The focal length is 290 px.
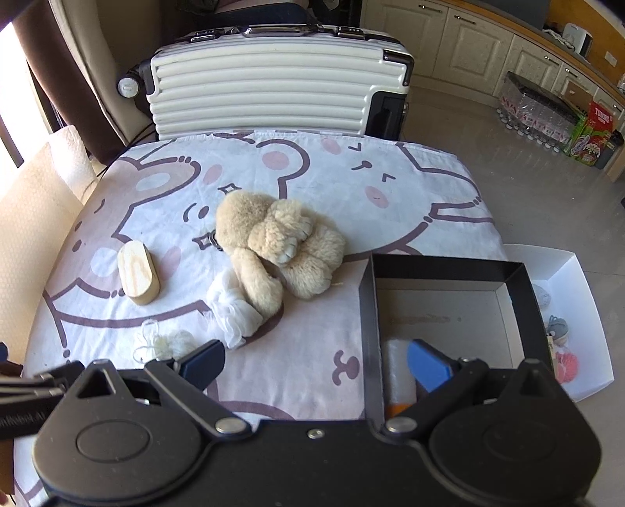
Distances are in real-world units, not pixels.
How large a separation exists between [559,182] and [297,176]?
112.4cm

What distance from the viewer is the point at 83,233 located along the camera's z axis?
1.219 feet

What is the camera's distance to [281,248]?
0.29m

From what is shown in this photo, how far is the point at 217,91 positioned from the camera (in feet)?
1.39

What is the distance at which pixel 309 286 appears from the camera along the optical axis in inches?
12.08

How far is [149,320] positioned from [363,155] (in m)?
0.42

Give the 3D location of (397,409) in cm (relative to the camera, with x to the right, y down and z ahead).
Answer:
(6.9, 12.0, 22.8)

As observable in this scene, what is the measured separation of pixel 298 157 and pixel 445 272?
301mm

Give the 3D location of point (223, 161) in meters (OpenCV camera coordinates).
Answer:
(-0.160, -0.187, 0.452)

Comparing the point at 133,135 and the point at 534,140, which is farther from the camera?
the point at 534,140

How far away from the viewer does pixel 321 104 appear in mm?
457

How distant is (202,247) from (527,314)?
1.353 ft

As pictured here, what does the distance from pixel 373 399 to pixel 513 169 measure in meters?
1.01

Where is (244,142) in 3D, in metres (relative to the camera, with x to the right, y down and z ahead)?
(-0.131, -0.231, 0.472)

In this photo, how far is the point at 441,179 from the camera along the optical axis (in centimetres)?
46.3

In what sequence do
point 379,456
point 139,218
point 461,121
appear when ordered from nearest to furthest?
point 379,456
point 139,218
point 461,121

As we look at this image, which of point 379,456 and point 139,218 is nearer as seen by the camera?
point 379,456

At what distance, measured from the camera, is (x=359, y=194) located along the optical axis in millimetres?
425

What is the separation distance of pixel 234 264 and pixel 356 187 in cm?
22.8

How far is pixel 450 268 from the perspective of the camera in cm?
30.3

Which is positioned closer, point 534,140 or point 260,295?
point 260,295

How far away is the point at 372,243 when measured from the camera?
1.232ft

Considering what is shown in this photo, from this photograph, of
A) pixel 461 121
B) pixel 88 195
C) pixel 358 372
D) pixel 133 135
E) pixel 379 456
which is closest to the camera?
pixel 379 456
